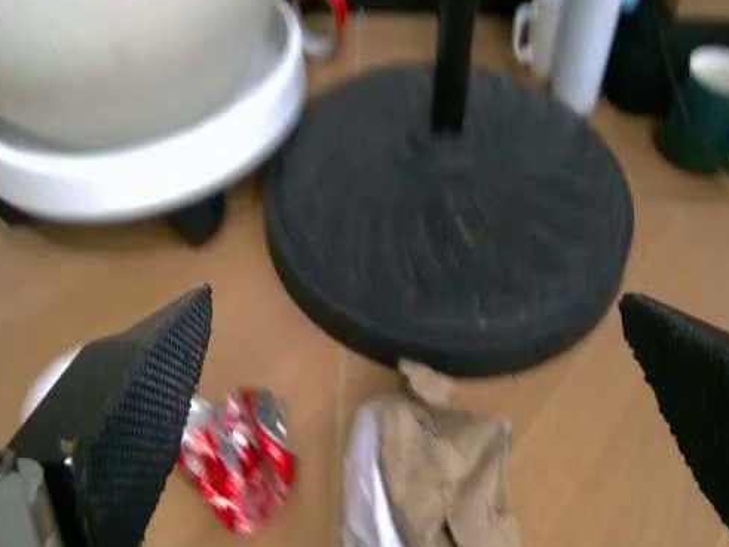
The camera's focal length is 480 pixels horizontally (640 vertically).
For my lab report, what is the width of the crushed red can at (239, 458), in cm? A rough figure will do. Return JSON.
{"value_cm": 8}

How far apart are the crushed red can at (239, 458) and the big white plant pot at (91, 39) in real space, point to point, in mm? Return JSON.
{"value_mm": 305}

